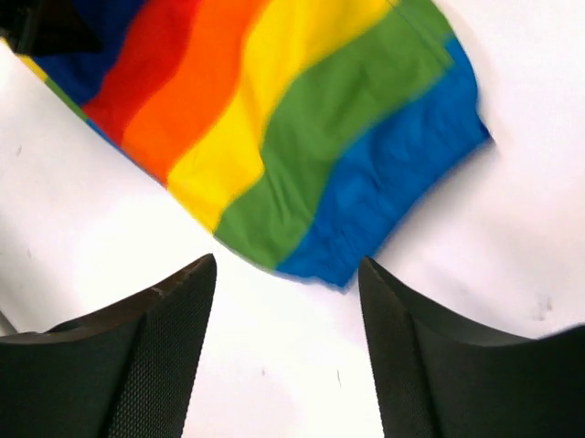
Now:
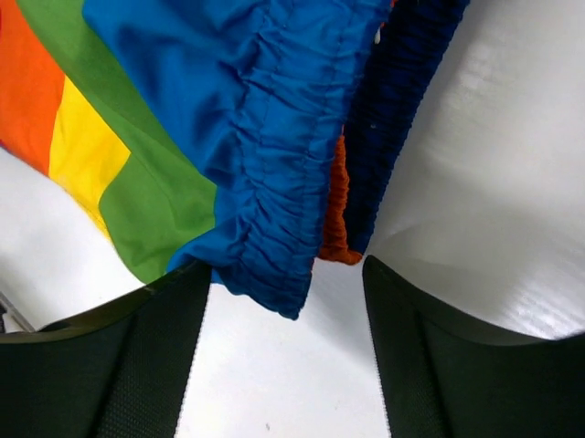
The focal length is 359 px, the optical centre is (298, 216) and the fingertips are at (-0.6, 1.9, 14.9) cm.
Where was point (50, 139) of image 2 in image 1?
[181, 154]
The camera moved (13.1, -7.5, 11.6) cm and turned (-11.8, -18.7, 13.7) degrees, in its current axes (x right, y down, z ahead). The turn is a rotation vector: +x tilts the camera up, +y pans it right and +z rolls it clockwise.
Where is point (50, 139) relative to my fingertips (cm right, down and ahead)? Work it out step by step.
Match in image 1: (181, 154)
Lens distortion: small
With the camera's turn undone = (181, 154) rotated by (11.8, 18.7, -13.7) degrees = (279, 96)
Shift in x = 279 - 50 = 229 px
Pixels from centre = 279 - 298 = -19 px
Depth = (focal length * move right - pixels from centre * move ahead) / shift = (359 * 13.1 - (-19) * 11.6) / 229 = (4702.9 - (-220.4)) / 229 = 4923.3 / 229 = 21.5 cm
Right of the camera: about -15.0 cm
Down from the camera: about -4.7 cm
From the fingertips = (right, down, depth) - fingertips = (-15.0, -4.7, 21.5) - (-0.6, 1.9, 14.9) = (-14.4, -6.6, 6.6) cm
If I closed now, would that point be between the fingertips? no
